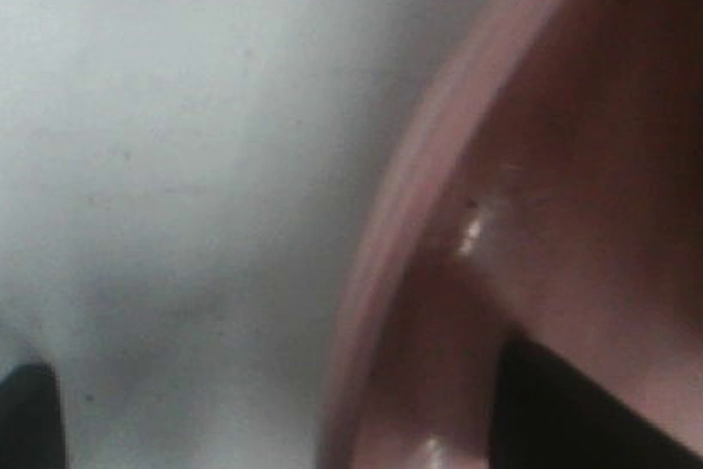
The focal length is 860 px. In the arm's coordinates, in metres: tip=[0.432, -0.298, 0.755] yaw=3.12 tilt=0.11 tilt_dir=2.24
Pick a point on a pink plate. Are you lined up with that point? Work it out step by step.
Pink plate: at (363, 296)
Where the gripper would land: (263, 417)
Gap right in the picture ≈ 0.012 m
Gap up in the picture ≈ 0.023 m
Picture right, in the arm's axes = (cos(yaw), sin(yaw)) = (cos(3.12), sin(3.12)) = (-1.000, 0.022)
Picture up, in the arm's axes = (-sin(yaw), cos(yaw)) = (-0.022, -1.000)
Move = gap right · picture right + gap up · picture up = 0.012 · (-1.000, 0.022) + 0.023 · (-0.022, -1.000) = (-0.013, -0.023) m
Goal = tip + move = (0.432, -0.298) + (-0.013, -0.023) = (0.419, -0.321) m
Length of the move = √((-0.013)² + (-0.023)²) = 0.026 m
Lined up (within 0.02 m)? 0.026 ≥ 0.02, so no
